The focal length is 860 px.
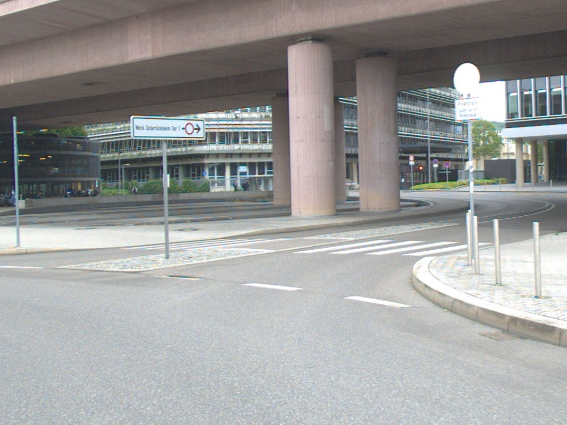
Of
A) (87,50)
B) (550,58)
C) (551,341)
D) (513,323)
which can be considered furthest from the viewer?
(87,50)

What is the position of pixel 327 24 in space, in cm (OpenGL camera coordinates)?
(188, 770, -3654)

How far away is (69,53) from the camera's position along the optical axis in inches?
1979

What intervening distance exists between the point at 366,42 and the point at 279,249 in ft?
63.1

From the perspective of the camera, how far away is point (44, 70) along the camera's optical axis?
172 feet

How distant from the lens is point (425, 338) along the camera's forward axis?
903 cm

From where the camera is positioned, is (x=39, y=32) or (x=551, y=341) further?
(x=39, y=32)

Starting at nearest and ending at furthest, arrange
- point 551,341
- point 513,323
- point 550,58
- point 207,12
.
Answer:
1. point 551,341
2. point 513,323
3. point 207,12
4. point 550,58

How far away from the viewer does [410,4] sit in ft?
110

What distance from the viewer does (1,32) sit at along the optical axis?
50.9 m

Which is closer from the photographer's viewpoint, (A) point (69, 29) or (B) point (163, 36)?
(B) point (163, 36)

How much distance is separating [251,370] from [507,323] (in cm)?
321

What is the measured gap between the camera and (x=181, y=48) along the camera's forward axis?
142 feet

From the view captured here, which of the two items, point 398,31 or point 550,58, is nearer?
point 398,31

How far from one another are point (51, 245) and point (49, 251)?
2001 millimetres

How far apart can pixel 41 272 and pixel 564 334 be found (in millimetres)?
14617

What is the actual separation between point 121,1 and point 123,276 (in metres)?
27.3

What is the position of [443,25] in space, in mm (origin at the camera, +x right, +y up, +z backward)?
(6672, 7467, -35298)

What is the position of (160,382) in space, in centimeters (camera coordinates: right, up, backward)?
(-102, -136, -743)

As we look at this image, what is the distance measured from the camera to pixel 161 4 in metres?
42.8

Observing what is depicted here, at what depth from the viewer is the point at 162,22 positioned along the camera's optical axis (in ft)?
145

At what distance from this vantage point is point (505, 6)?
31.6m

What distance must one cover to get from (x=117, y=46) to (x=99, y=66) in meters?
1.86
